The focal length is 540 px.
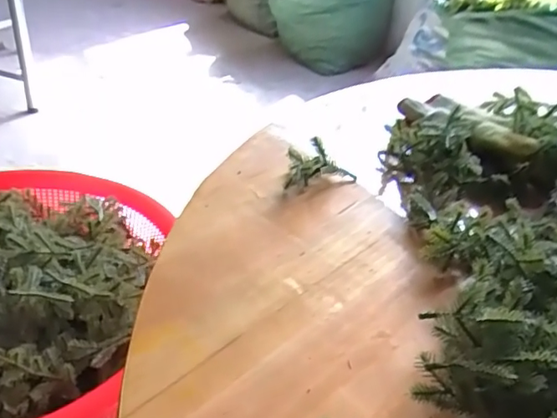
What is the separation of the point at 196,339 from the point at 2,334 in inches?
10.12

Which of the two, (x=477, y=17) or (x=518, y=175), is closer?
(x=518, y=175)

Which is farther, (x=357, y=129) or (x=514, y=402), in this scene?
(x=357, y=129)

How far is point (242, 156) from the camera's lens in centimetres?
54.0

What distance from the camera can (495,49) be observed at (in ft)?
6.553

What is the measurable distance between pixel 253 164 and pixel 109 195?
0.889 ft

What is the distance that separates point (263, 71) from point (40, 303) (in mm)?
2254

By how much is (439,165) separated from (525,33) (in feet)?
5.468

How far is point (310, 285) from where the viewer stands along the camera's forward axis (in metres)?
0.400

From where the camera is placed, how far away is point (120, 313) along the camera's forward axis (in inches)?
21.13

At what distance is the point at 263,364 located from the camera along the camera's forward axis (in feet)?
1.104

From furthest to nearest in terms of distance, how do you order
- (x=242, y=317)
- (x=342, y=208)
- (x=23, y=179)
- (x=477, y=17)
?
(x=477, y=17)
(x=23, y=179)
(x=342, y=208)
(x=242, y=317)

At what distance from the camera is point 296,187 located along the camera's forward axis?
49.9 centimetres

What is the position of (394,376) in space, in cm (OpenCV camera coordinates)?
(7.3, 10.5, 33.8)

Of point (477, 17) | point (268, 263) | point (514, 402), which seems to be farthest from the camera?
point (477, 17)

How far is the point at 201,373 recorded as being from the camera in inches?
12.93

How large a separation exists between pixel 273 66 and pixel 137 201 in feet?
7.209

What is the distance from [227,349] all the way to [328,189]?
21.8 centimetres

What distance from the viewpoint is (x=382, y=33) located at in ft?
8.696

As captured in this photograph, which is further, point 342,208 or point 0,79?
point 0,79

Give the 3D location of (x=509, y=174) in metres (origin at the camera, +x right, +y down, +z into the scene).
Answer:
(0.219, -0.033, 0.511)

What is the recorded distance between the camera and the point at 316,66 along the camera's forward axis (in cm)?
283.2

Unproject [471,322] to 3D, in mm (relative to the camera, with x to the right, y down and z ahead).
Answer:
(111, 65, 310)
